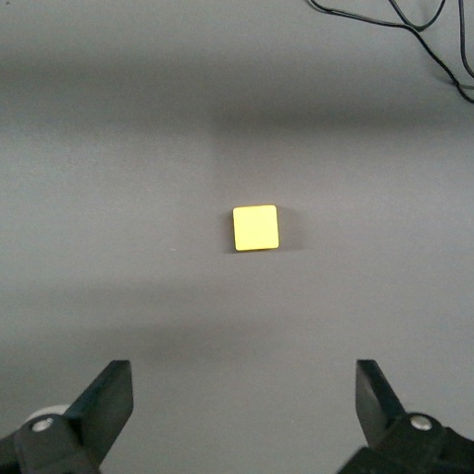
[request] the block at (255, 221) how wide
Report lengths in millimeters.
[reply] 51 mm.
[request] How far from the camera would you say the block at (255, 221) is in millimeters?
[reply] 447 mm.
